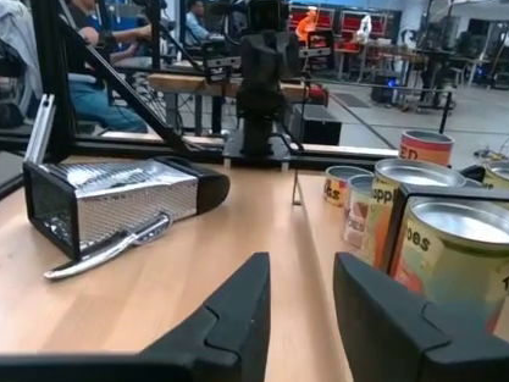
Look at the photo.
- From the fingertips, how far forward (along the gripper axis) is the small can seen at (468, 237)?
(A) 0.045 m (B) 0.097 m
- (B) 0.097 m
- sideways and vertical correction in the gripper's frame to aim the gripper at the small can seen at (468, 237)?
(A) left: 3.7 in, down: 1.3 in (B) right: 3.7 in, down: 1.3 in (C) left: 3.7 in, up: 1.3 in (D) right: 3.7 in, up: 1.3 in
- (B) right: 3.7 in, down: 1.3 in
